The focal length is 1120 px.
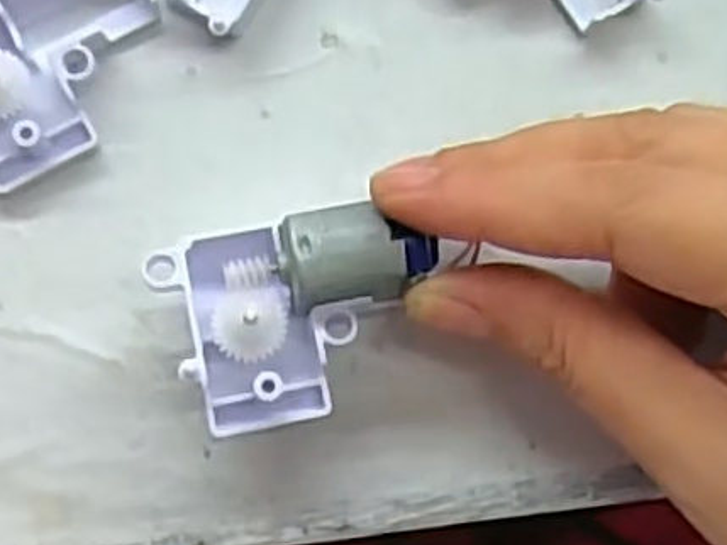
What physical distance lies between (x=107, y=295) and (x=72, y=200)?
20mm

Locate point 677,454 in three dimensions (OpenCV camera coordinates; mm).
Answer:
(51, 30, 185)

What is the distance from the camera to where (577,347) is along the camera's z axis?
19.0 centimetres

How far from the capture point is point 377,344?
22.4 centimetres

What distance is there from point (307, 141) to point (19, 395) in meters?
0.074

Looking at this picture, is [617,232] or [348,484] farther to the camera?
[348,484]

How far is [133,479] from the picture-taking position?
0.219 meters

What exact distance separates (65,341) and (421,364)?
0.069 metres

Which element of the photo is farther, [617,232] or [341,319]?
[341,319]

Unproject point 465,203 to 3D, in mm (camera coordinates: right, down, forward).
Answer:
(17, -11, 186)

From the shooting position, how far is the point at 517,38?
9.09 inches

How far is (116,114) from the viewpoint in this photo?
8.91 inches

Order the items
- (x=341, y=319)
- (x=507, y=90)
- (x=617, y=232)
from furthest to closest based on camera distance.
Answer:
(x=507, y=90), (x=341, y=319), (x=617, y=232)

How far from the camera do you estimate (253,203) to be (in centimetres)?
22.7

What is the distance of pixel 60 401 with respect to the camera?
0.220 m

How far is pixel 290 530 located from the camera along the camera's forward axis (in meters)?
0.219

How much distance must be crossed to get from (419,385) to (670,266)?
0.068 metres

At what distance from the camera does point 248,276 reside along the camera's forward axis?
0.202 m

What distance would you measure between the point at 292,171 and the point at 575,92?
0.061 metres

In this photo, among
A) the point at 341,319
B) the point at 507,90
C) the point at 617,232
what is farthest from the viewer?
the point at 507,90

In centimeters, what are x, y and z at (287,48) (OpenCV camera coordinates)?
(-1.6, -4.6, 22.9)

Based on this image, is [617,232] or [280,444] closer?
[617,232]
